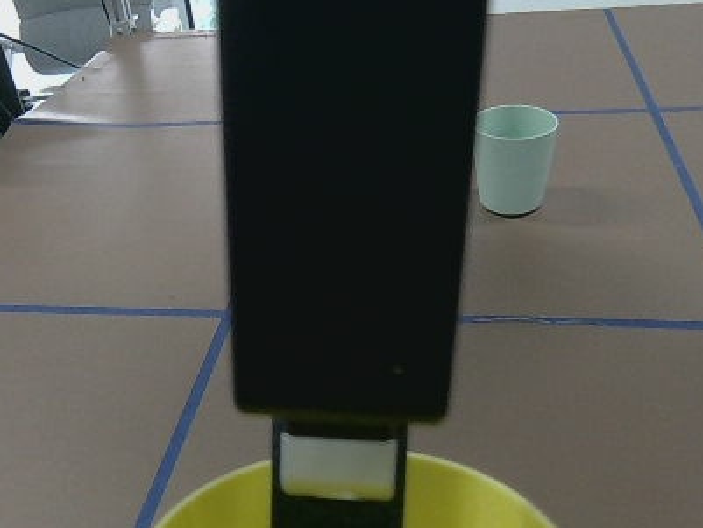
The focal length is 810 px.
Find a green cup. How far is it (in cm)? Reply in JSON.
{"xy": [514, 146], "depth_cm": 72.4}
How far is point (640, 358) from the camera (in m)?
0.58
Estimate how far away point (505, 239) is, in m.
0.73
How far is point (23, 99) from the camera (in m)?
1.23
